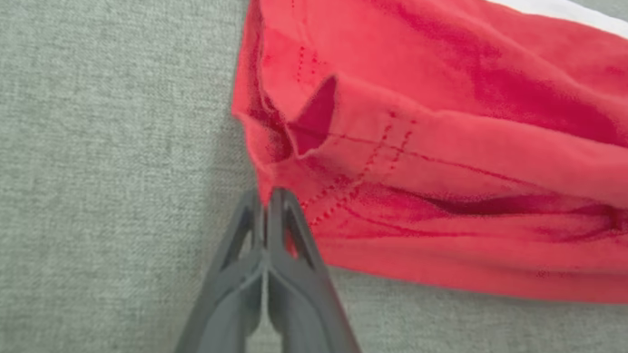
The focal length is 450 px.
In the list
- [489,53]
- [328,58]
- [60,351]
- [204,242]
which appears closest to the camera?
[60,351]

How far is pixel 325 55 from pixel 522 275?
0.088 m

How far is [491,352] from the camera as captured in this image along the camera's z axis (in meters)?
0.135

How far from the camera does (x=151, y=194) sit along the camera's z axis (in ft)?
0.358

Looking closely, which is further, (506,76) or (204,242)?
(506,76)

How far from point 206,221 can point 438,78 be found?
0.308ft

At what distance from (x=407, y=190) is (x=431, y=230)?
0.047 feet

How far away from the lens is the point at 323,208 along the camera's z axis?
116 mm

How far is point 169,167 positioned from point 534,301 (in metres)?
0.118

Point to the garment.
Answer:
(495, 142)

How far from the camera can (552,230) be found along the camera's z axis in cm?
14.0

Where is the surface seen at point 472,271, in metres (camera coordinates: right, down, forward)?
(0.044, 0.027, 0.134)

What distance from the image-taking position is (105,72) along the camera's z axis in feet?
0.381

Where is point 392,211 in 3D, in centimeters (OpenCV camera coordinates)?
(2.1, 0.9, 12.4)

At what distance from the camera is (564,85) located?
16.4cm

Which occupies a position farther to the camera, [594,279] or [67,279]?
[594,279]

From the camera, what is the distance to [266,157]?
4.58 inches

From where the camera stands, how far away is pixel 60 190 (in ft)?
0.330
